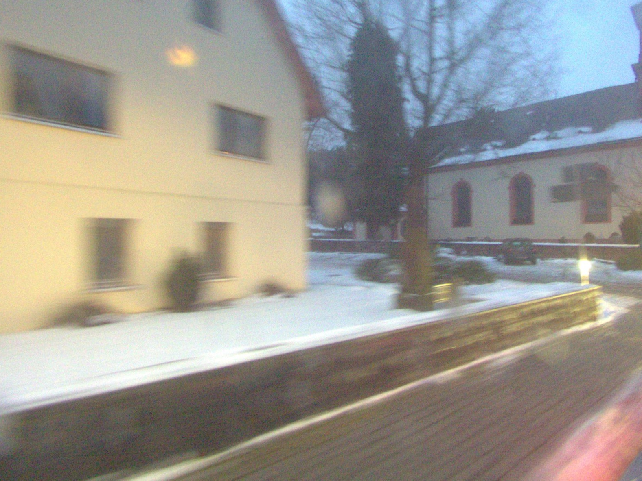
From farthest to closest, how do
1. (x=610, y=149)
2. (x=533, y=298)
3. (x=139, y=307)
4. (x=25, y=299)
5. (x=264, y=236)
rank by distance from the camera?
(x=610, y=149) > (x=264, y=236) > (x=139, y=307) > (x=25, y=299) > (x=533, y=298)

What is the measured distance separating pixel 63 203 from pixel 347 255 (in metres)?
25.1

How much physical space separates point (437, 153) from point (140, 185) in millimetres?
10718

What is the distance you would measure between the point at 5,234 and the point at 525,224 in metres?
35.3

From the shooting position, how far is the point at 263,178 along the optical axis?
10.3 m

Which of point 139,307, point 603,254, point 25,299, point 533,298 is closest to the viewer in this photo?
point 533,298

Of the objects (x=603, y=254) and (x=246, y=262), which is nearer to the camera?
(x=246, y=262)

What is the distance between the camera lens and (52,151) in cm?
705

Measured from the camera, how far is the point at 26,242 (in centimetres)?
674

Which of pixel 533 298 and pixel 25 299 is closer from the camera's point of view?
pixel 533 298

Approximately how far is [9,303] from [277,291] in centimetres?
513

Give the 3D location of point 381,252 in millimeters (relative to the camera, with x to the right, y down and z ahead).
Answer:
(2214, 433, 14637)

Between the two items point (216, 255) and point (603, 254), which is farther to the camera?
point (603, 254)

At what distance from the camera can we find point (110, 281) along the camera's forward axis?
7.94 m

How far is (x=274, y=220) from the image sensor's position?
34.4 ft

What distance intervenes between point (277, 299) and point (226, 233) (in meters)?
1.98

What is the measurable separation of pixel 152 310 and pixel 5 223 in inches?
107

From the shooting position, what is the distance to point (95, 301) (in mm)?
7230

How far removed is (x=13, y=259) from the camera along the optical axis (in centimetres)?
665

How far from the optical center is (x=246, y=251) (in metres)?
9.85

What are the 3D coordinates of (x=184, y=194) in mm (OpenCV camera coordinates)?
(-2883, -953, 8732)

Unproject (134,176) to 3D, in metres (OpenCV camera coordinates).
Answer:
(-3.60, -1.20, 8.00)

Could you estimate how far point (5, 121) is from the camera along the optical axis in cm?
659
